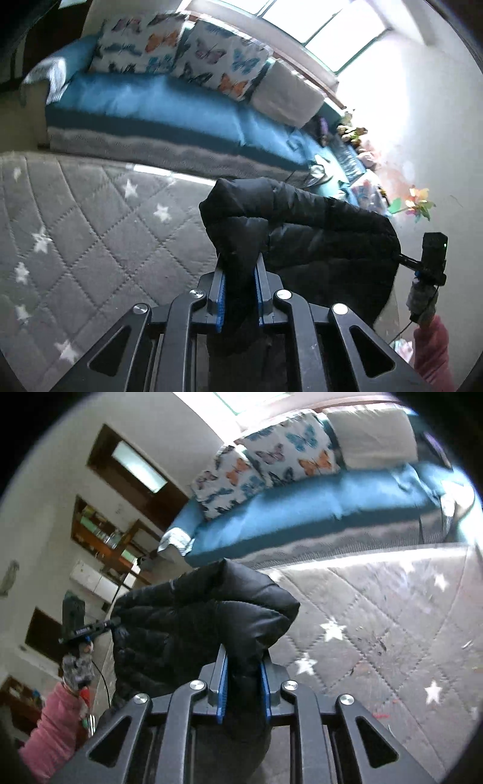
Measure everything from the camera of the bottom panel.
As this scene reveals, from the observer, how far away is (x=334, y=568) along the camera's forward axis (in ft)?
0.71

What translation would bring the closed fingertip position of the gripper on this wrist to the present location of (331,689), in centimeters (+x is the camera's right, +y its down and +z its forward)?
(8.4, 5.2, 2.0)

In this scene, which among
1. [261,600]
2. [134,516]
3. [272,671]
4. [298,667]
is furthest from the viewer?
[134,516]

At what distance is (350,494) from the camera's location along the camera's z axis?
2.405 feet

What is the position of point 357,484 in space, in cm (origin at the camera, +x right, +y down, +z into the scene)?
(63.5, -63.0, 73.3)

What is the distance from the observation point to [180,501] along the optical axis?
195.9 centimetres

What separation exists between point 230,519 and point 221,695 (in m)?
1.30

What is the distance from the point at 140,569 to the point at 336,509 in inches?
111.61

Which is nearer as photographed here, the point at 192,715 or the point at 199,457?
the point at 192,715

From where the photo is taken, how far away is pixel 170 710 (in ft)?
0.19

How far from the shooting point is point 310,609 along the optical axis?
0.21 meters

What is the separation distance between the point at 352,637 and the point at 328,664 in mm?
36

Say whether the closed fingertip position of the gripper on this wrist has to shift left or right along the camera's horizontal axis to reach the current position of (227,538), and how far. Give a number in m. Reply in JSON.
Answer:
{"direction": "left", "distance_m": 0.094}

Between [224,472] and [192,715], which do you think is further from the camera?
[224,472]

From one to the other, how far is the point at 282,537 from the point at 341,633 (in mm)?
825

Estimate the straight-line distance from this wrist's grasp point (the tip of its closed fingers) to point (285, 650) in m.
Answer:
0.09

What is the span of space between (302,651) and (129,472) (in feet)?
8.69

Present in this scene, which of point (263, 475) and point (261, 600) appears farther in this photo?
point (263, 475)

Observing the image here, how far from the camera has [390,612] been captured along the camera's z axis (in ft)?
0.48

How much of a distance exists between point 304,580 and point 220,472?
1420 mm

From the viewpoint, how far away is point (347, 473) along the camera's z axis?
83.0 centimetres

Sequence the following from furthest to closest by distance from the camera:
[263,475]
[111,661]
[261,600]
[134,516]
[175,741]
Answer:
[134,516] > [263,475] > [111,661] > [261,600] > [175,741]

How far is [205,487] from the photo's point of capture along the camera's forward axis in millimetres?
1355

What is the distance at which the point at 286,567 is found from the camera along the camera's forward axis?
10.55 inches

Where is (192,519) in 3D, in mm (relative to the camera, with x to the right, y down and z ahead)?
(-412, -646, 1386)

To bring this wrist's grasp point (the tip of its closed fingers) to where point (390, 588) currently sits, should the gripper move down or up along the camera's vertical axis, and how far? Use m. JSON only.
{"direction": "up", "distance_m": 0.048}

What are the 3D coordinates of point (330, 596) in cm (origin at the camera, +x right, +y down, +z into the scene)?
(10.3, -0.2, 20.2)
